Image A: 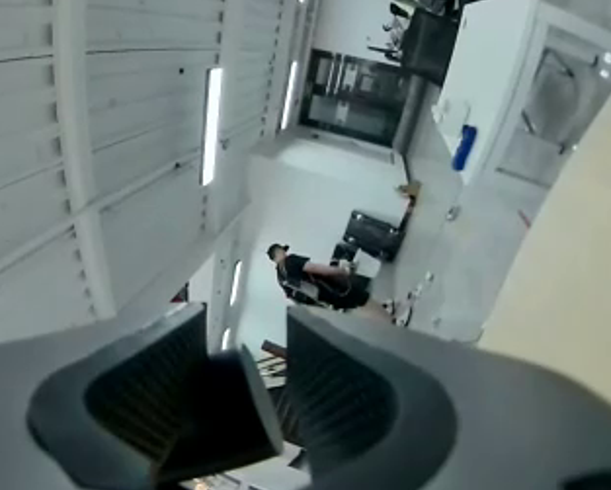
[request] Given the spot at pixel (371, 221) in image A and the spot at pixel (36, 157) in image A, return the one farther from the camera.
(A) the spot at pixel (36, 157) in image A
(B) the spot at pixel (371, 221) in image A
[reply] B
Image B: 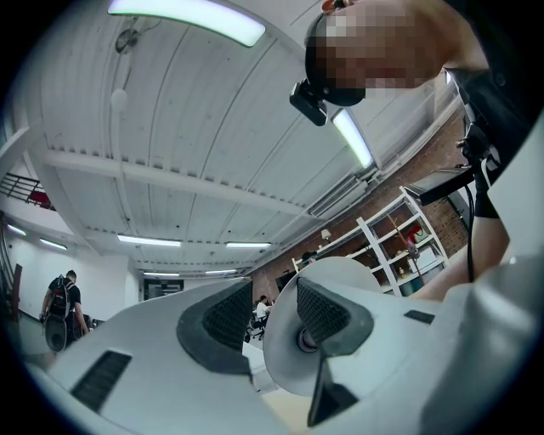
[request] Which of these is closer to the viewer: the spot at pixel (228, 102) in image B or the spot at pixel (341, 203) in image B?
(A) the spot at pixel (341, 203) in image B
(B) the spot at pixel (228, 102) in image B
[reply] B
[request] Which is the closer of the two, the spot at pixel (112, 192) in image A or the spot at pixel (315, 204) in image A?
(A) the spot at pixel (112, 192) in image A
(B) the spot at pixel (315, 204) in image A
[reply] A
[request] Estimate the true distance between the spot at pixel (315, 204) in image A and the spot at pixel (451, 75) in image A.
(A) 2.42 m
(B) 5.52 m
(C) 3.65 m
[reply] C
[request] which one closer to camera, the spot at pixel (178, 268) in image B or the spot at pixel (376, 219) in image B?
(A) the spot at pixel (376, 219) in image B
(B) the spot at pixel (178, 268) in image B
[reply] A
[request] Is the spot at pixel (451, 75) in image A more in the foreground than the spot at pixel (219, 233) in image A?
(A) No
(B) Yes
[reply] B
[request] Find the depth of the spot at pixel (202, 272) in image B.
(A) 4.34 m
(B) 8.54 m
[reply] A
